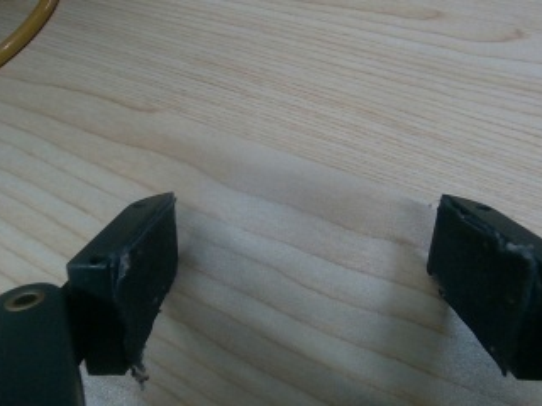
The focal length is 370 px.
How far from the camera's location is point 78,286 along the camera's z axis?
0.231 feet

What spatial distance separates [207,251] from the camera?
0.466 feet

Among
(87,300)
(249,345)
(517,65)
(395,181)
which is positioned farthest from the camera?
(517,65)

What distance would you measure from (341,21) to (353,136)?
2.83 inches

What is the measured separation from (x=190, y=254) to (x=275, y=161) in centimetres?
5.2

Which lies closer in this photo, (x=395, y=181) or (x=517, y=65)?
(x=395, y=181)

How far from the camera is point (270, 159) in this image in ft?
0.516

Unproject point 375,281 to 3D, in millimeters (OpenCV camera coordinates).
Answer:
(37, 28, 133)

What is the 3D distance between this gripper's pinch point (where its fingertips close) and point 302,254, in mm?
30

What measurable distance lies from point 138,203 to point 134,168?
0.231 ft

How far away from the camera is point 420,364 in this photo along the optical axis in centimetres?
12.1

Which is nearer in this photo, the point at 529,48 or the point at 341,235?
the point at 341,235

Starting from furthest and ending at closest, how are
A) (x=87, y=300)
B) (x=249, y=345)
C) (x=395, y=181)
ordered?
(x=395, y=181)
(x=249, y=345)
(x=87, y=300)

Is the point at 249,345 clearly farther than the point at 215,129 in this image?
No

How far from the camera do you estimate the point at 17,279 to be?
144 mm

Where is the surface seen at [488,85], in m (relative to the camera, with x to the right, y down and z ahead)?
(0.098, -0.053, 0.165)

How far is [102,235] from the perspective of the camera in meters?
0.079

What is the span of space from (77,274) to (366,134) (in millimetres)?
126

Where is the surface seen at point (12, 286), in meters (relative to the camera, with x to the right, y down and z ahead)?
(-0.102, 0.033, 0.143)

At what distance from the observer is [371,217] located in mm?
143

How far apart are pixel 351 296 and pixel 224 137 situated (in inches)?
3.39

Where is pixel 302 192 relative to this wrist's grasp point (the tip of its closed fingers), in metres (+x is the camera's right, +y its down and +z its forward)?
(0.005, -0.011, 0.037)

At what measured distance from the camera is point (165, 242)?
0.094m

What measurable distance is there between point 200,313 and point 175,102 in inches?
3.93

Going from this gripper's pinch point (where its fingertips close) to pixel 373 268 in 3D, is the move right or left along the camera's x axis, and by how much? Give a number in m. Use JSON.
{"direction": "right", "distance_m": 0.030}

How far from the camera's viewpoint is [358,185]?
149mm

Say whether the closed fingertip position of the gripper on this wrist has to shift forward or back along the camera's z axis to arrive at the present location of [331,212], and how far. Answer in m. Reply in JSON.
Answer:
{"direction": "forward", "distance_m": 0.033}
